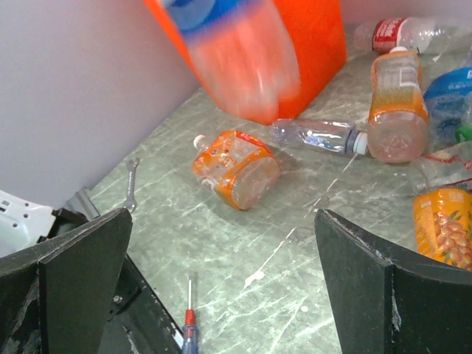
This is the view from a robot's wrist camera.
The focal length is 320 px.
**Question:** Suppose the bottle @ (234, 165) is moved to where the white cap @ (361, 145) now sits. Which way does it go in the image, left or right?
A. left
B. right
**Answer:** B

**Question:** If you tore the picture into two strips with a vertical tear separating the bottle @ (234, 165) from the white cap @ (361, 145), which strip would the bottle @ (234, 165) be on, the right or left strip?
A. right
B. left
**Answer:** B

